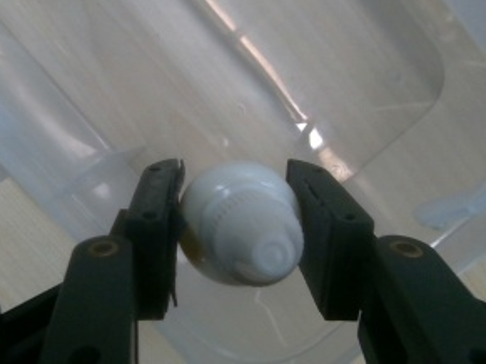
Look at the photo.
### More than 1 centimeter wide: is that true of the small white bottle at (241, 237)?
yep

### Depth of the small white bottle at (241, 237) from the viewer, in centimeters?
Somewhere near 7 centimeters.

